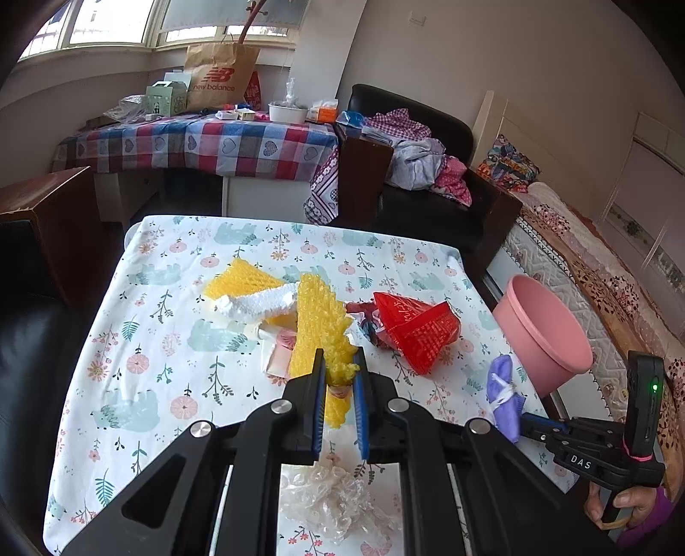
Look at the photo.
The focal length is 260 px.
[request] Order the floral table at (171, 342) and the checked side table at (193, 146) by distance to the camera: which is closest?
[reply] The floral table.
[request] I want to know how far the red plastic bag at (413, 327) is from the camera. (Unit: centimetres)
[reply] Roughly 23.8cm.
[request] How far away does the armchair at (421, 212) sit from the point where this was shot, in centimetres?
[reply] Roughly 102.8cm.
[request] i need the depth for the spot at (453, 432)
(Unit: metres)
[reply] Roughly 0.068m.
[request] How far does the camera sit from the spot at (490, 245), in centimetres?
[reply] Roughly 118.6cm.
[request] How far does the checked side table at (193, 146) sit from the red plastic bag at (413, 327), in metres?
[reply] Roughly 0.961m.
